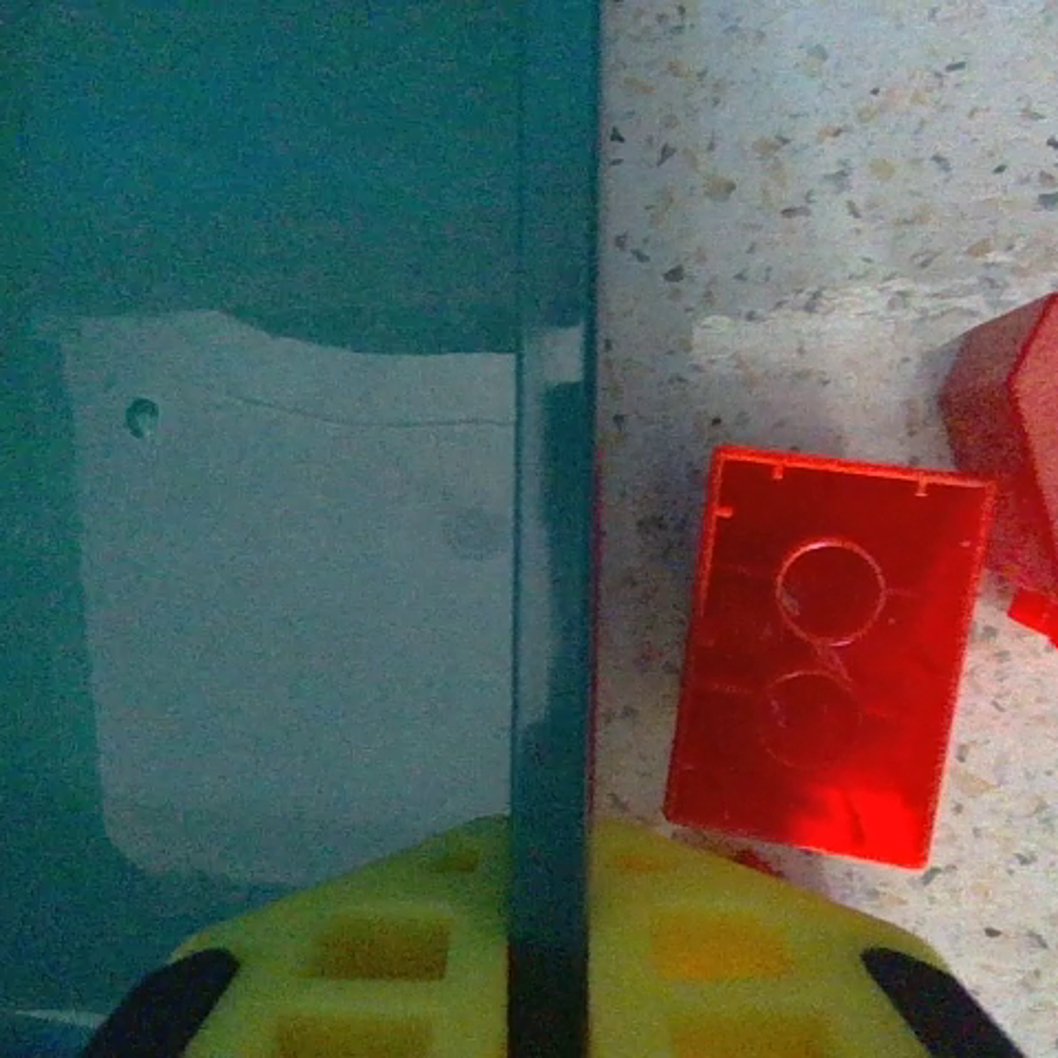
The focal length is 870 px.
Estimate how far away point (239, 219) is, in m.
0.131
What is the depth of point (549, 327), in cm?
6.4
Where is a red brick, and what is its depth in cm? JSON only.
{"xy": [829, 651], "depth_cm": 10.3}
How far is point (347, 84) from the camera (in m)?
0.125
